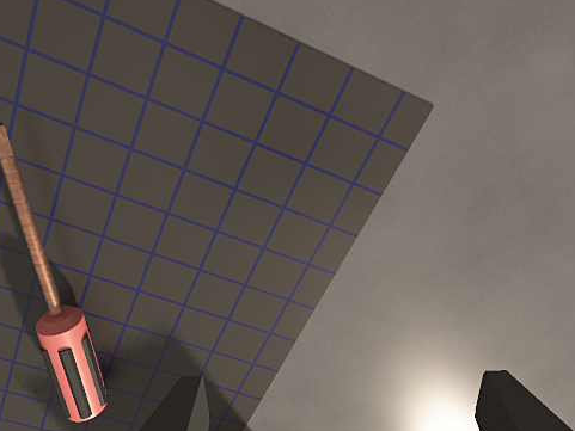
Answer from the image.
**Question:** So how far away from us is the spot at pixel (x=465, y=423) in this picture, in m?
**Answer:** 0.208

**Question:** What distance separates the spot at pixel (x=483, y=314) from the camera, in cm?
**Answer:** 17.8

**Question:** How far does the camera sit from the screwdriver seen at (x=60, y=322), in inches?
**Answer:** 6.3

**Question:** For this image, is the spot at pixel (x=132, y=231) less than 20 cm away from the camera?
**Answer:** yes

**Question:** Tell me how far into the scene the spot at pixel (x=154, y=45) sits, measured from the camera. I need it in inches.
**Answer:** 5.0

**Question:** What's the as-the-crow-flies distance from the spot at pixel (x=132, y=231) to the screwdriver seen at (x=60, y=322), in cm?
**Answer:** 4.1

